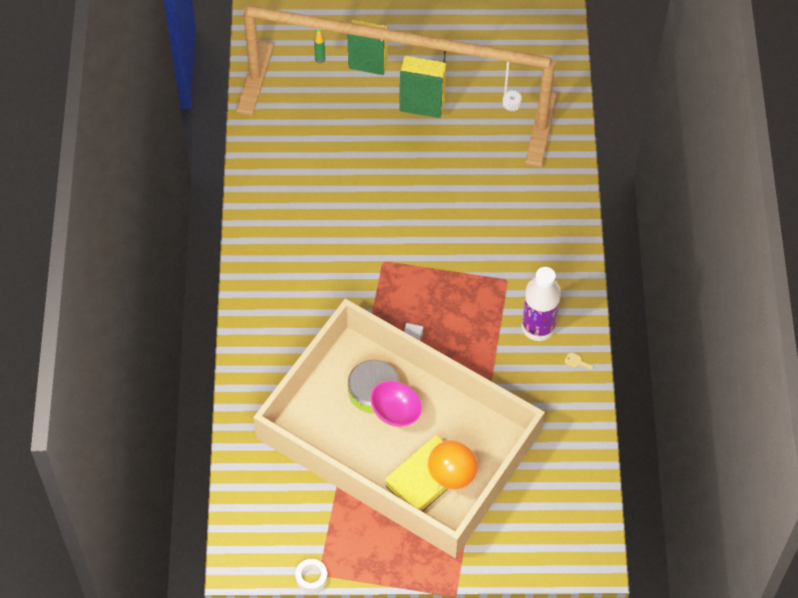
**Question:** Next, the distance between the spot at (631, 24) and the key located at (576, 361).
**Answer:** around 1.68 metres

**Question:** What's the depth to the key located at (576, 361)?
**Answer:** around 3.13 metres

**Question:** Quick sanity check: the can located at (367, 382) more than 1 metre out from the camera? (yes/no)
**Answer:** yes

